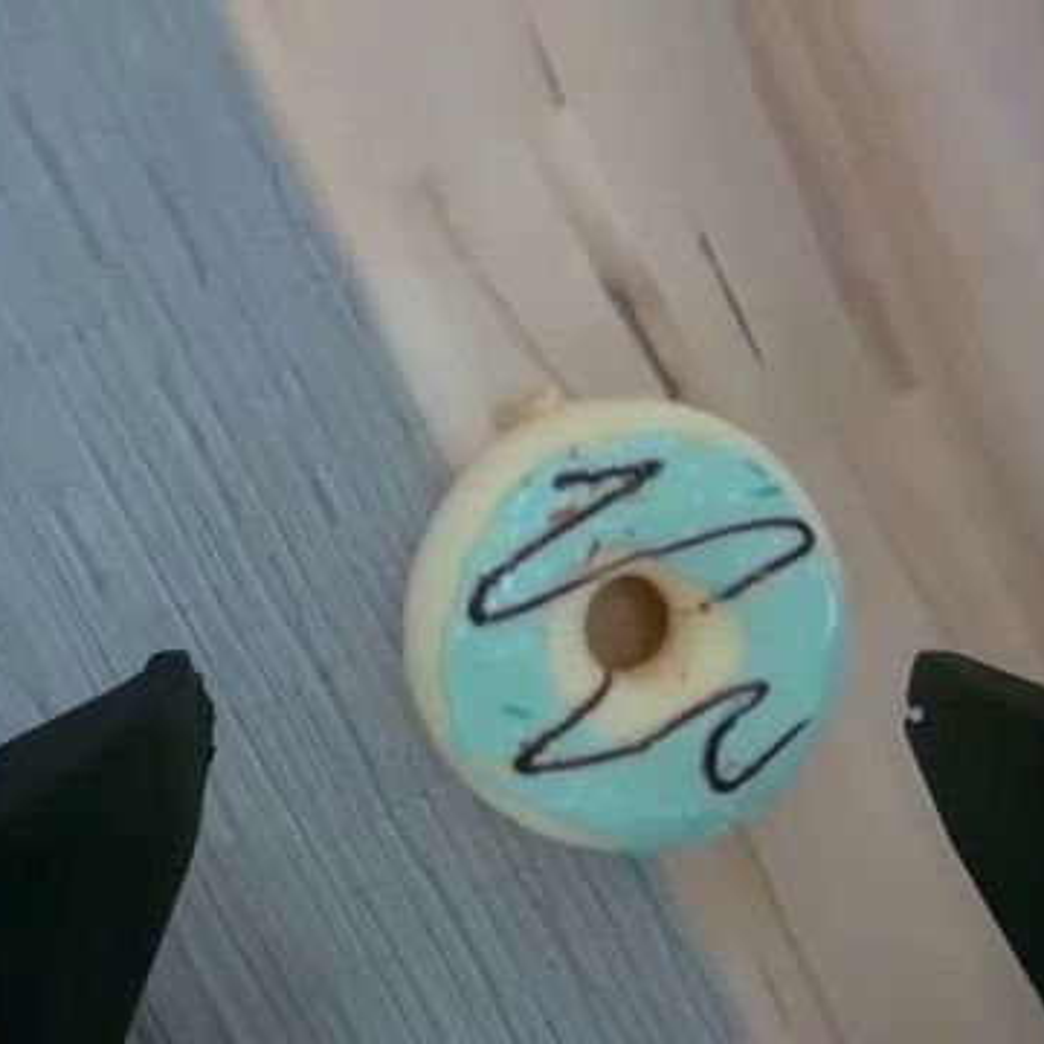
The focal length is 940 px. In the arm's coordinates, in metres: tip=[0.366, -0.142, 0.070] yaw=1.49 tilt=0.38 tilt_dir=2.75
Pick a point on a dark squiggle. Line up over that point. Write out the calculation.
Dark squiggle: at (604, 688)
Going straight down, the gripper lands at: (501, 638)
Error right in the image: about 0.019 m
Error up in the image: about -0.010 m
Image right, in the arm's axes = (cos(yaw), sin(yaw)) = (cos(1.49), sin(1.49)) = (0.081, 0.997)
Image up, in the arm's axes = (-sin(yaw), cos(yaw)) = (-0.997, 0.081)
Move = error right * image right + error up * image up = 0.019 * (0.081, 0.997) + (-0.010) * (-0.997, 0.081) = (0.012, 0.018) m
Target = tip + move = (0.366, -0.142) + (0.012, 0.018) = (0.378, -0.124) m
Distance to move = sqrt(0.012^2 + 0.018^2) = 0.022 m
Lined up before the move (within 0.02 m)? 0.022 >= 0.02, so no
